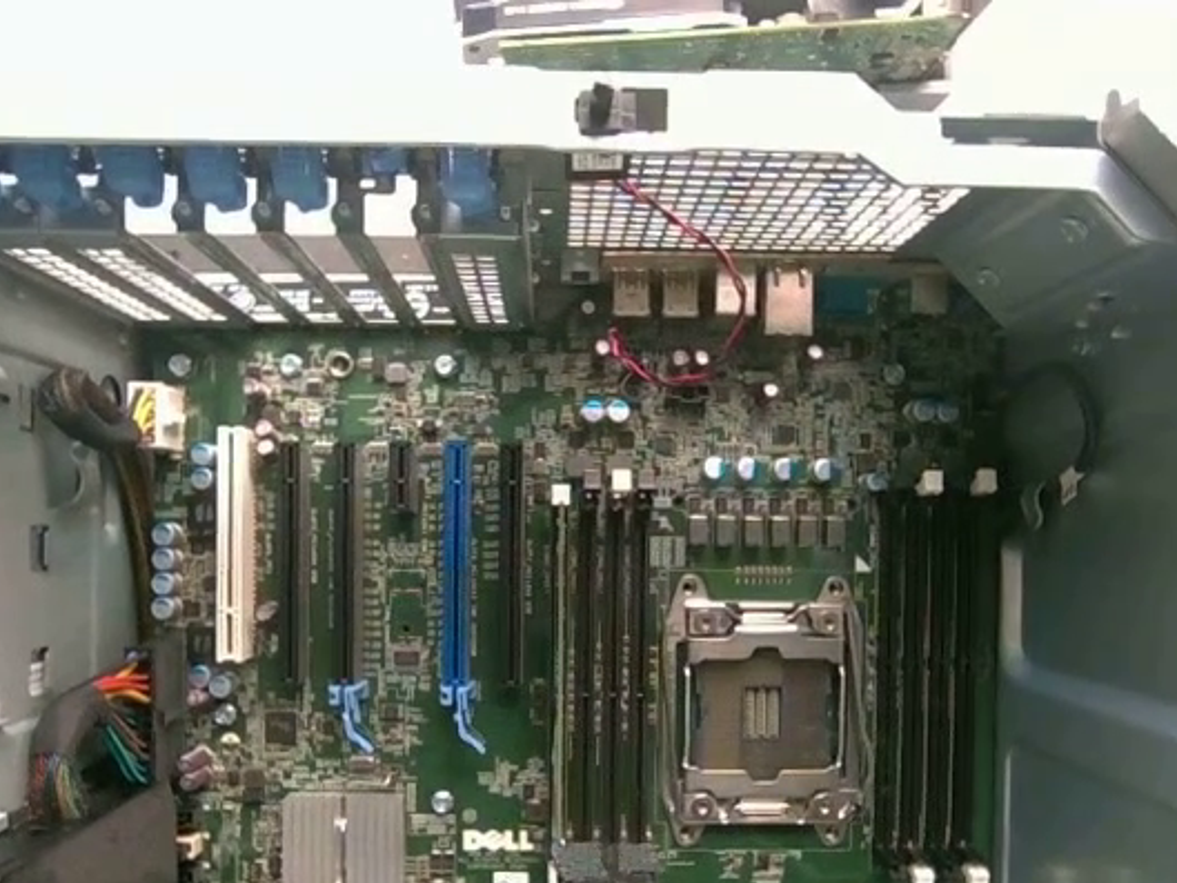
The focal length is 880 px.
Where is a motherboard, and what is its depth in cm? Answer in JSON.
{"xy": [517, 601], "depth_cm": 33.3}
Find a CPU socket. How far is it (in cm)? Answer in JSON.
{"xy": [759, 750], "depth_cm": 33.9}
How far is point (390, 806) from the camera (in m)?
0.334
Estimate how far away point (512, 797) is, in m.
0.341
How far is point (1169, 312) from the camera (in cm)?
24.6
